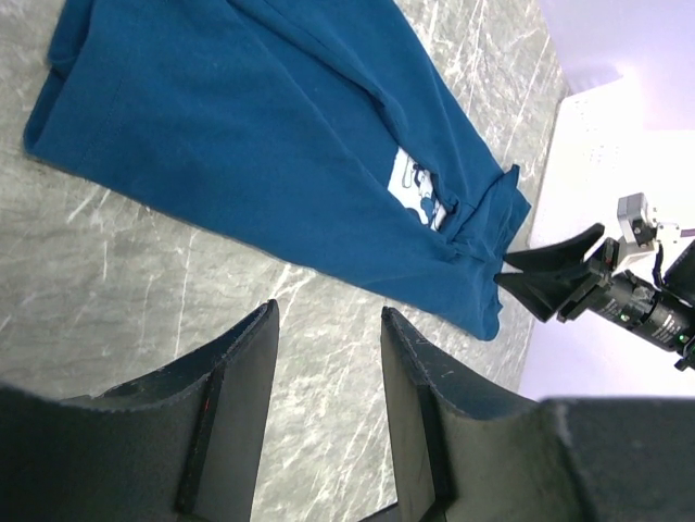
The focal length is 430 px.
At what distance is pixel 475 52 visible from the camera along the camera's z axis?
1.577 ft

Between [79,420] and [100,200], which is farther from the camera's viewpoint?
[100,200]

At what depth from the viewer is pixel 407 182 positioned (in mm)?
417

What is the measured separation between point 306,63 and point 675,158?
86.5 cm

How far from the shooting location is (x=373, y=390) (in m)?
0.44

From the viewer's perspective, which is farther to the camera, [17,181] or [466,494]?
[17,181]

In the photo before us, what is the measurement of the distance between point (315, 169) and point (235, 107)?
0.258ft

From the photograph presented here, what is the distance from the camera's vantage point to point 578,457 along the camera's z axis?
0.03 m

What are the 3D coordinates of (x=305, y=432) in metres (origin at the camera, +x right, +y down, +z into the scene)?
(-0.035, 0.146, 0.368)

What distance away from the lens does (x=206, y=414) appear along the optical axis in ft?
0.25

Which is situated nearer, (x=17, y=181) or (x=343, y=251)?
(x=17, y=181)

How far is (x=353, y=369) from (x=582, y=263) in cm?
27.0

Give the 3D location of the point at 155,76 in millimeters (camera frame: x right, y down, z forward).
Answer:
(-97, -95, 215)

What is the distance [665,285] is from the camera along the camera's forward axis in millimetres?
456

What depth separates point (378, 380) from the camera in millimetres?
445

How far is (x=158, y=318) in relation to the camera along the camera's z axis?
24.6cm

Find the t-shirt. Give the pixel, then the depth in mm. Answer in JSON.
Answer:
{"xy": [272, 141], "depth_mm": 282}

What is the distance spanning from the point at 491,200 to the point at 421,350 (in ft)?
1.67
